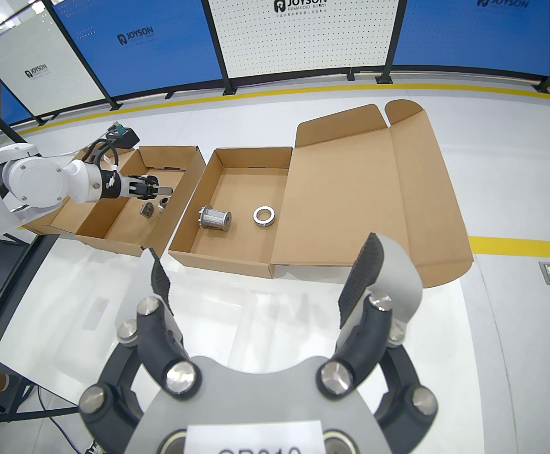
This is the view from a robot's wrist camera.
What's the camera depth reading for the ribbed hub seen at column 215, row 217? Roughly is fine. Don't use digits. four hundred forty-four millimetres
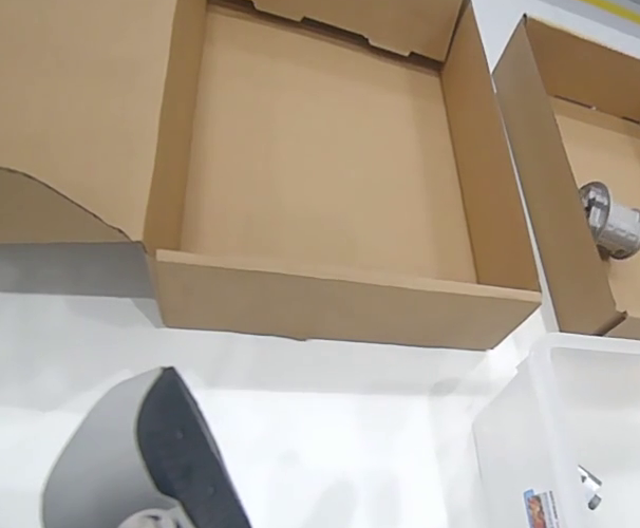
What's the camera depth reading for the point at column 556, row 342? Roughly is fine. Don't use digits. two hundred forty-five millimetres
